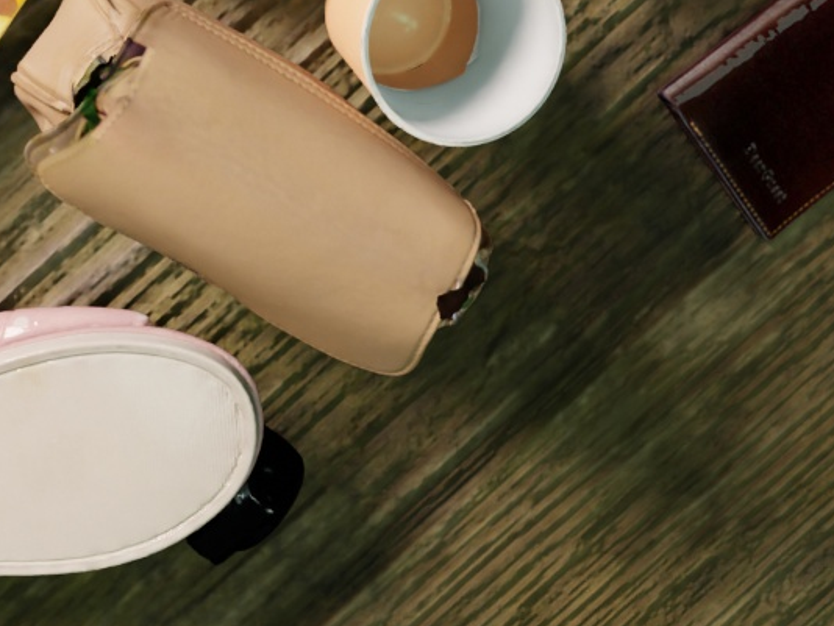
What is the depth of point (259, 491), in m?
0.633
